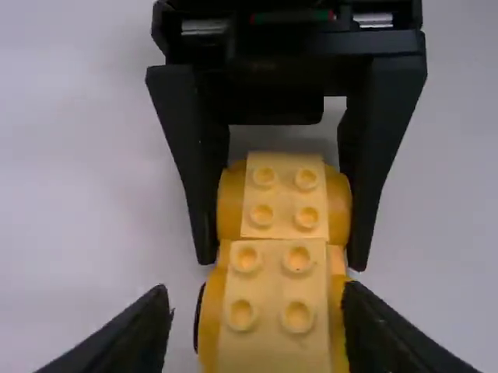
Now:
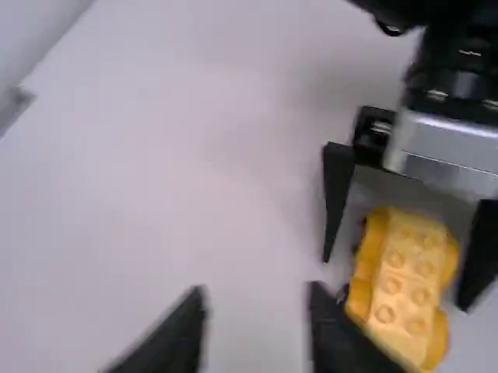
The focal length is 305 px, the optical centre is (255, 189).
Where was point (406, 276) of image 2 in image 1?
[279, 237]
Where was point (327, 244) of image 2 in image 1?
moved
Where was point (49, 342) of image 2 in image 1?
out of view
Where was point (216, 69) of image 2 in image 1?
out of view
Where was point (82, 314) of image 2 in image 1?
out of view
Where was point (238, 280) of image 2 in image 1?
[29, 335]
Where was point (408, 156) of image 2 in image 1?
moved
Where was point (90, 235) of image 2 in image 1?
out of view
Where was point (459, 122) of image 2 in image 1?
moved
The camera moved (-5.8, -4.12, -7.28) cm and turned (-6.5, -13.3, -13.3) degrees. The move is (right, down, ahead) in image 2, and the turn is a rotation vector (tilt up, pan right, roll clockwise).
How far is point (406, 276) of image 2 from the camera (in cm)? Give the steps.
Match in image 1: (279, 237)
Lens distortion: small
Corrected for the turn = (279, 237) rotated by (6.5, 13.3, 13.3) degrees = (343, 216)
Shift in x = 343 − 406 = -63 px
Pixels from centre = 343 − 255 = 88 px
Depth = (focal length × move right − pixels from centre × move ahead) / shift = (305 × (-5.8) − 88 × (-7.28)) / (-63) = (-1769 − (-640.64)) / (-63) = -1128.36 / (-63) = 17.9 cm
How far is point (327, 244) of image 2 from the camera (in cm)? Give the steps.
Match in image 1: it moved, so can't triangulate
Depth ≈ 20.1 cm
